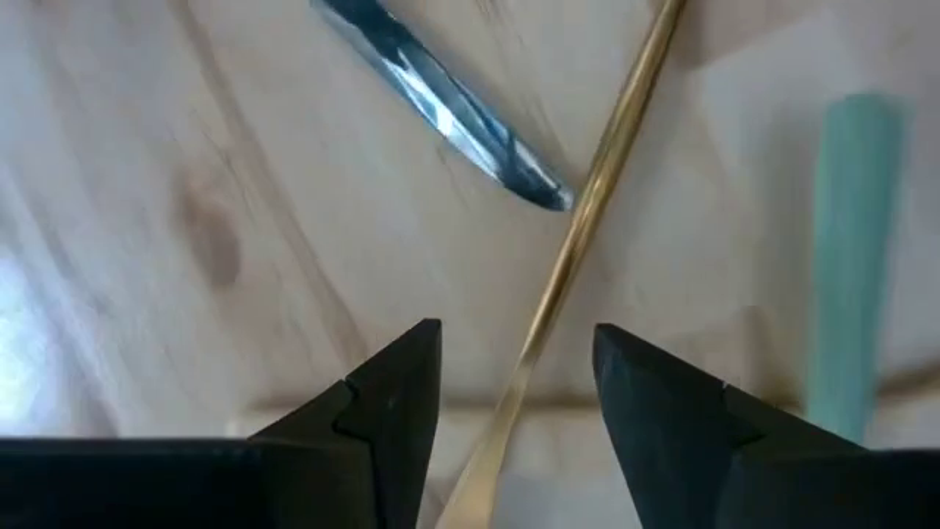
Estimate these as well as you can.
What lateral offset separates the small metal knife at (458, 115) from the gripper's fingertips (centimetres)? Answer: 1.5cm left
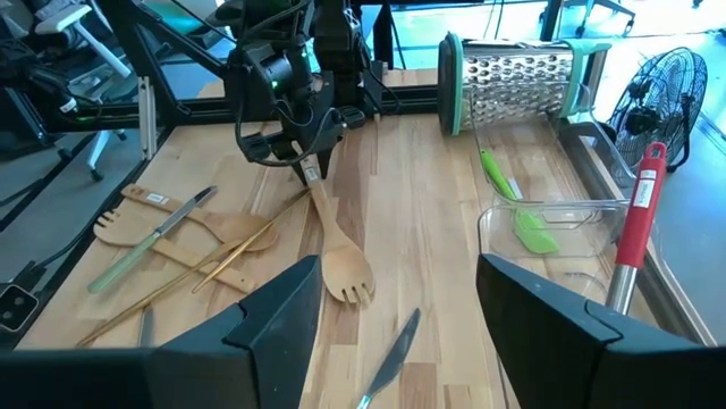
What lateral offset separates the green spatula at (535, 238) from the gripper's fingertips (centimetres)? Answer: 20.7cm right
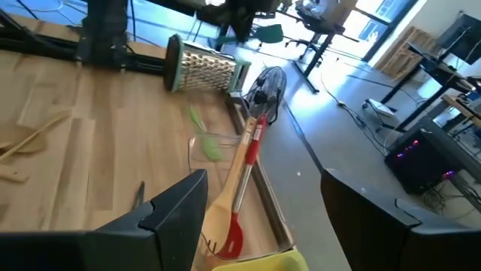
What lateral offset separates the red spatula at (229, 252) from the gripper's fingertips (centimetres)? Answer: 3.8cm left
